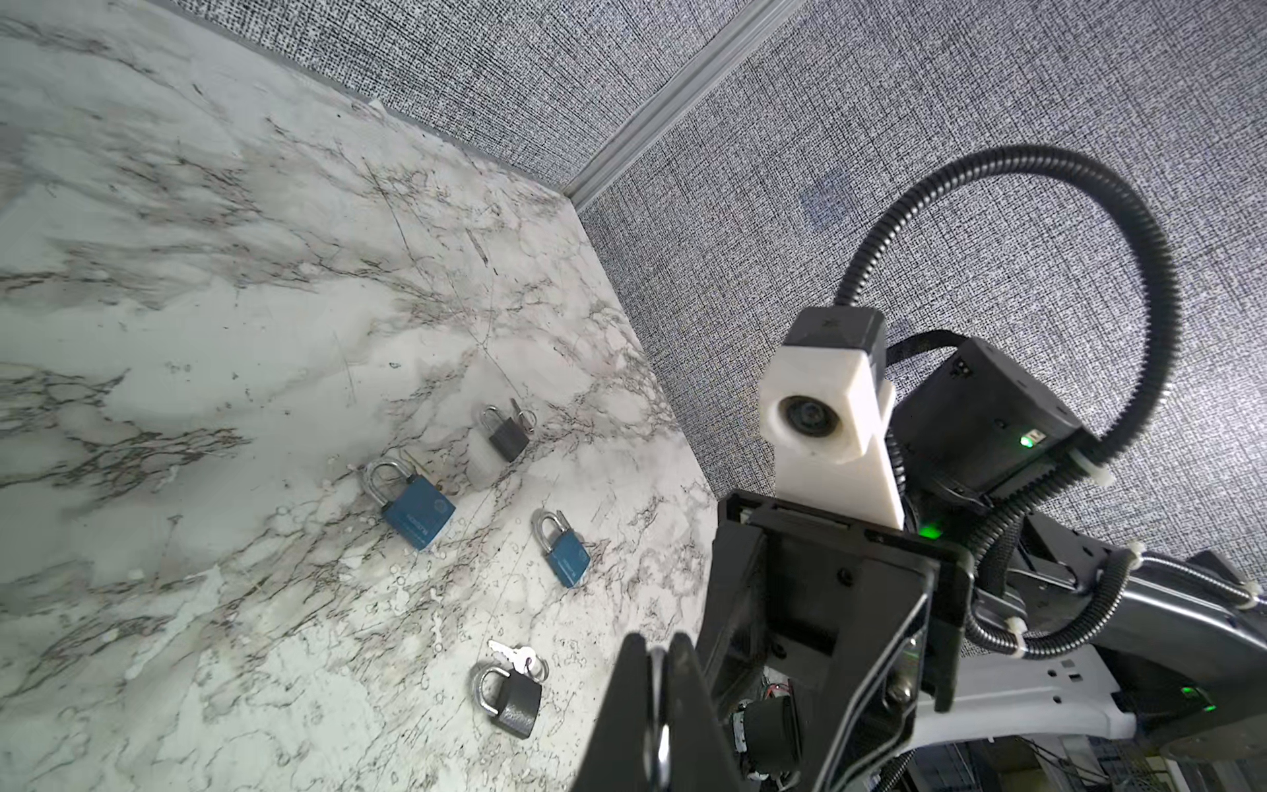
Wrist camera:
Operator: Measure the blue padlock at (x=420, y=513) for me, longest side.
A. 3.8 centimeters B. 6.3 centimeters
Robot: B
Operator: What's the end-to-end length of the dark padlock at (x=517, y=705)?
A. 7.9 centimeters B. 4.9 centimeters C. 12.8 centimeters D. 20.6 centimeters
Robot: B
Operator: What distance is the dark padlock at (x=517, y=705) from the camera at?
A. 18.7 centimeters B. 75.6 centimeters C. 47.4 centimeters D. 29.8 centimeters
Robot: D
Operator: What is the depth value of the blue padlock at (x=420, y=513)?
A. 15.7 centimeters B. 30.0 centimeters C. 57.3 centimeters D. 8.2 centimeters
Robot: B
